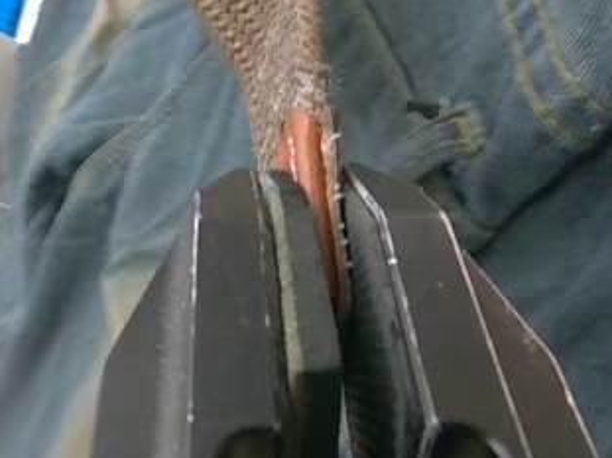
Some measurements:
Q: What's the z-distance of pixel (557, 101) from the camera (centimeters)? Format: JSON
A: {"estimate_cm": 14.8}
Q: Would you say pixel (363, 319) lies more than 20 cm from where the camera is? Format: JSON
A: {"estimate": false}
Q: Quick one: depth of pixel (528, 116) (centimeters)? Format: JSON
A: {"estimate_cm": 15.3}
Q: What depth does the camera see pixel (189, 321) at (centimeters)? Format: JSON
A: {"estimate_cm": 6.4}
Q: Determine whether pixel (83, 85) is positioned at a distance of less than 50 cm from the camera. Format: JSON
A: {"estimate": true}
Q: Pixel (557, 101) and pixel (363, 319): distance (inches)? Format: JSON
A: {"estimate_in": 3.6}
